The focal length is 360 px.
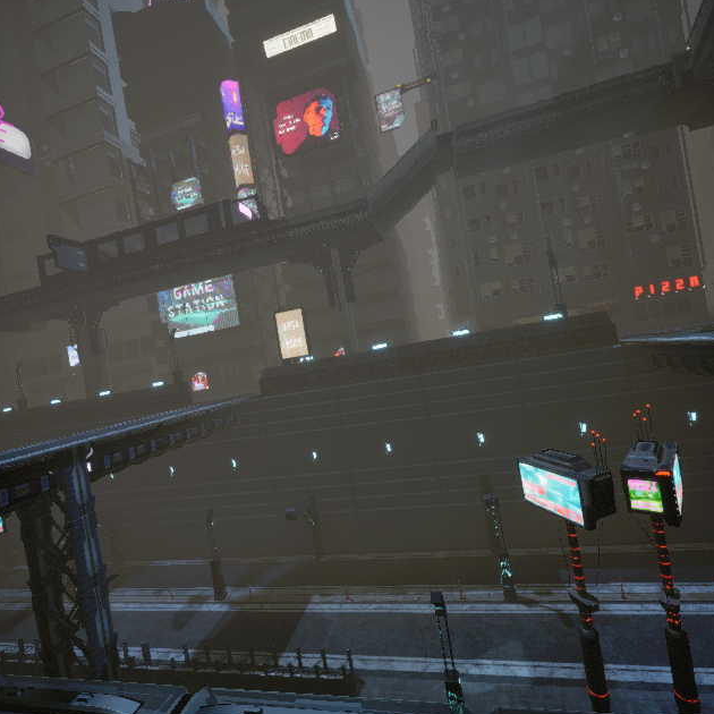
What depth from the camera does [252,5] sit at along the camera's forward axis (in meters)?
37.6

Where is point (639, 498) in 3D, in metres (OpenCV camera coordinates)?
(7.97, 3.97, 10.20)

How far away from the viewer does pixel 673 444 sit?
450 inches

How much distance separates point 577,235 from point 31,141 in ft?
230

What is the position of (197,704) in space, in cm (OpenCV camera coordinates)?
(-465, 1014, 1060)

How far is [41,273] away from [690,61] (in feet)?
161

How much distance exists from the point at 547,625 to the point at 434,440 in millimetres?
10814

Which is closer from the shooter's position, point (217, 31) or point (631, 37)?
point (631, 37)

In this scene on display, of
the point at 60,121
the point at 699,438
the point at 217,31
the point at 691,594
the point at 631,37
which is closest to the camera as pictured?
the point at 691,594

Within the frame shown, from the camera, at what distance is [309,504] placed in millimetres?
25202

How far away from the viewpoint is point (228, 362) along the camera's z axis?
39669mm

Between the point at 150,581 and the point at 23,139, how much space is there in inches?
2356

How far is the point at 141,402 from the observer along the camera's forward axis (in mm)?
30276

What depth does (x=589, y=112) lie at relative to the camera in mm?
22231

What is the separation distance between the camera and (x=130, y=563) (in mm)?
29987

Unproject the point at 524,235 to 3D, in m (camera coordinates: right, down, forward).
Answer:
(15.15, -11.06, 32.82)

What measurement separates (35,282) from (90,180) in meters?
16.4

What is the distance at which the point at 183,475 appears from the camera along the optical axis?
29.1 metres

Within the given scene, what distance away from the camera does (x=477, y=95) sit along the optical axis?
33331 millimetres

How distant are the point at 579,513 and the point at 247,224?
88.1 ft

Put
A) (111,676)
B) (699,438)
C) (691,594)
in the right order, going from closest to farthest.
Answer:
(111,676)
(691,594)
(699,438)

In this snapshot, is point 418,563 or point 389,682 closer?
point 389,682

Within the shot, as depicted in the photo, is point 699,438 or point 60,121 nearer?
point 699,438
